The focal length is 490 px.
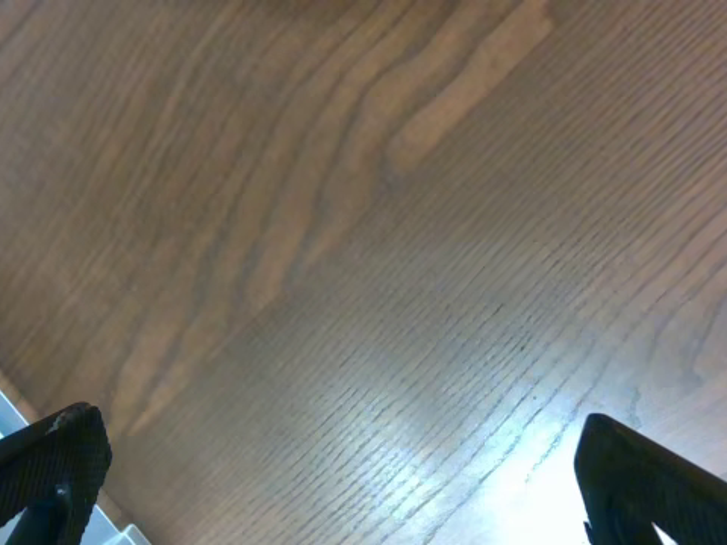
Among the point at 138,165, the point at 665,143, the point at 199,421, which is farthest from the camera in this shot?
the point at 199,421

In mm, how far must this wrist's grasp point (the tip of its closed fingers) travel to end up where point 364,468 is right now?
202

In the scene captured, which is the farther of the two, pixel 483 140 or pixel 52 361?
pixel 52 361

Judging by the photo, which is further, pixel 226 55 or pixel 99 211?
pixel 99 211

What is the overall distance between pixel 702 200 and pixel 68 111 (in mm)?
325

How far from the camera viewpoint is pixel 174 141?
10.07 inches

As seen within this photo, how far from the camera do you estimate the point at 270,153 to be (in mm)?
252

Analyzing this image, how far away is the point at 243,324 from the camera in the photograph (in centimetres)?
27.2

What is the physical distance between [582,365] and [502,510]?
0.094 metres

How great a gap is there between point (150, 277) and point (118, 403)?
0.084m

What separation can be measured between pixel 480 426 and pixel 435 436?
0.025 m

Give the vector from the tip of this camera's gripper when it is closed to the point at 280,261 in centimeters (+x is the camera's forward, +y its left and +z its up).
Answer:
(16.8, 3.9, 4.1)

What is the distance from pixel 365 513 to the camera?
0.287 m

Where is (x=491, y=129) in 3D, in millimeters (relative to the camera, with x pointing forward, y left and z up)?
(239, -61, 69)

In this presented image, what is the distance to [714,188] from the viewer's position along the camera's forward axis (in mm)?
235

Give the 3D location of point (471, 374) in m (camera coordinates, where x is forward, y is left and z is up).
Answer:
(0.264, -0.057, -0.054)

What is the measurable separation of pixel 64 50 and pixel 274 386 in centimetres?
21.6

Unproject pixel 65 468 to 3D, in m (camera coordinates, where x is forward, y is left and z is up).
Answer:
(0.083, 0.052, -0.034)

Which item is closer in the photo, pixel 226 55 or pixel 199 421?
pixel 226 55

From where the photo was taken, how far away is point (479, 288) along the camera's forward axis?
0.255m

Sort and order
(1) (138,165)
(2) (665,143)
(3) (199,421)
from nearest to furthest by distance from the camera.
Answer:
(2) (665,143) → (1) (138,165) → (3) (199,421)

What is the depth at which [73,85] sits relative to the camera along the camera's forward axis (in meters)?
0.255

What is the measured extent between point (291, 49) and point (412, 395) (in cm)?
19.1

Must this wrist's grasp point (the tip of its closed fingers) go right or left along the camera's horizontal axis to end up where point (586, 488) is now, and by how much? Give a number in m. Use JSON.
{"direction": "right", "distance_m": 0.047}

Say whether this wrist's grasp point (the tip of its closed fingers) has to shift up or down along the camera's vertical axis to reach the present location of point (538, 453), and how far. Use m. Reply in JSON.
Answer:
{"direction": "down", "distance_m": 0.063}

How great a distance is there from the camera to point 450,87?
9.35 inches

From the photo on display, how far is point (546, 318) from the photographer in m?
0.255
